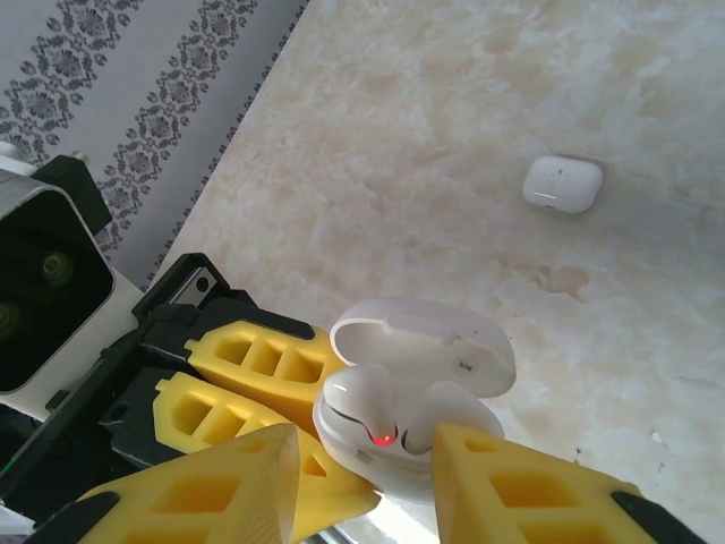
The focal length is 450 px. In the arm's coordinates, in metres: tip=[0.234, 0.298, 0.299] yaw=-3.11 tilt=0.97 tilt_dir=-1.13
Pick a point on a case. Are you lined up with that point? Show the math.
Case: at (397, 460)
Spot straight below the gripper: (380, 446)
Gap right in the picture ~ 0.003 m
Gap up in the picture ~ -0.003 m
Picture right, in the arm's axes = (cos(yaw), sin(yaw)) = (cos(-3.11), sin(-3.11)) = (-1.000, -0.032)
Picture up, in the arm's axes = (-sin(yaw), cos(yaw)) = (0.032, -1.000)
Move = gap right * picture right + gap up * picture up = 0.003 * (-1.000, -0.032) + (-0.003) * (0.032, -1.000) = (-0.003, 0.003) m
Target = tip + move = (0.234, 0.298) + (-0.003, 0.003) = (0.231, 0.301) m
Distance to move = sqrt((-0.003)**2 + 0.003**2) = 0.004 m
Lined up (within 0.02 m)? 0.004 < 0.02, so yes
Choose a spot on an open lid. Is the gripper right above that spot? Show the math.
Open lid: at (425, 340)
Spot straight below the gripper: (380, 446)
Gap right in the picture ~ 0.012 m
Gap up in the picture ~ 0.023 m
Picture right, in the arm's axes = (cos(yaw), sin(yaw)) = (cos(-3.11), sin(-3.11)) = (-1.000, -0.032)
Picture up, in the arm's axes = (-sin(yaw), cos(yaw)) = (0.032, -1.000)
Move = gap right * picture right + gap up * picture up = 0.012 * (-1.000, -0.032) + 0.023 * (0.032, -1.000) = (-0.011, -0.023) m
Target = tip + move = (0.234, 0.298) + (-0.011, -0.023) = (0.223, 0.275) m
Distance to move = sqrt((-0.011)**2 + (-0.023)**2) = 0.025 m
Lined up (within 0.02 m)? 0.025 >= 0.02, so no
